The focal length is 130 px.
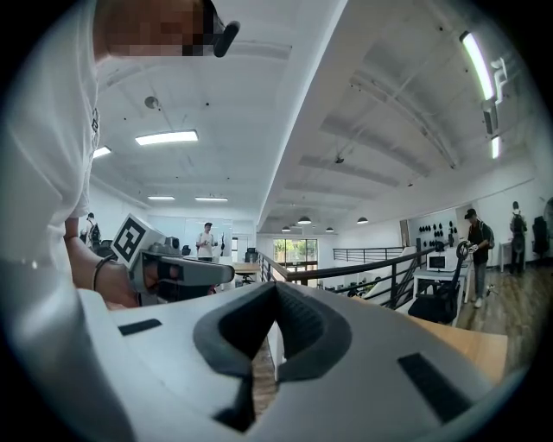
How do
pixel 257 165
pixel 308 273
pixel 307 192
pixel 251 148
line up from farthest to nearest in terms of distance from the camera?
pixel 307 192 → pixel 257 165 → pixel 251 148 → pixel 308 273

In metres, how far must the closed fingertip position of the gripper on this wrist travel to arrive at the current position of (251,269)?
2.666

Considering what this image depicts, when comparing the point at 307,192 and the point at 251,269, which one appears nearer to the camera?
the point at 251,269

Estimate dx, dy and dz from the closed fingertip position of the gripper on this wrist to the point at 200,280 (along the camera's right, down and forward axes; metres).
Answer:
(-0.096, 0.031, 0.046)

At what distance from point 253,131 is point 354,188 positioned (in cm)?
482.2

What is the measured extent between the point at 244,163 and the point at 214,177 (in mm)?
1479

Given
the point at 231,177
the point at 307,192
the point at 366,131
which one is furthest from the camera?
the point at 307,192

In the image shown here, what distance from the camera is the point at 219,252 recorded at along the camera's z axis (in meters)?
5.050

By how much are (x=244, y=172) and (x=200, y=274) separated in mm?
4490

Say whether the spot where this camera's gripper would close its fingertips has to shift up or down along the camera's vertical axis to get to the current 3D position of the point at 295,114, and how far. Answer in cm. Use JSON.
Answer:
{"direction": "up", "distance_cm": 86.4}

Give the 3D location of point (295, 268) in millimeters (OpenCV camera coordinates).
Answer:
(1267, 3109, 7784)

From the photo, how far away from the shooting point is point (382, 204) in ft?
17.758

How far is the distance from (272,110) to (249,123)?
57.0 cm

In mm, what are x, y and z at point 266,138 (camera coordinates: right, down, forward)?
(-214, -1909, 2783)

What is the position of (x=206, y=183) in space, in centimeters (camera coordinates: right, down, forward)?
(-276.1, -144.3, 478.8)

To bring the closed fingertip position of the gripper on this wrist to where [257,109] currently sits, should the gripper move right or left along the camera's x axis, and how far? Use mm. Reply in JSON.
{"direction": "left", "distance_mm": 326}

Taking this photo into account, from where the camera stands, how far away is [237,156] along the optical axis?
3.418 metres

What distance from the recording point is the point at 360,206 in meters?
6.589

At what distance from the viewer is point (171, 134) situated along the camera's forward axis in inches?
56.47

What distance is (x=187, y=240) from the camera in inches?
194.97

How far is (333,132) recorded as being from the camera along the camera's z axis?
240.9 centimetres

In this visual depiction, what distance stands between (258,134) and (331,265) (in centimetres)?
830.5

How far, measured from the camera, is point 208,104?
5.835 ft

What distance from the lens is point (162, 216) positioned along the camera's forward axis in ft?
16.129

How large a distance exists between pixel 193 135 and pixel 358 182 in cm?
552.1

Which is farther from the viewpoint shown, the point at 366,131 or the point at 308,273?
the point at 366,131

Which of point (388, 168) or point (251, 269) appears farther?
point (388, 168)
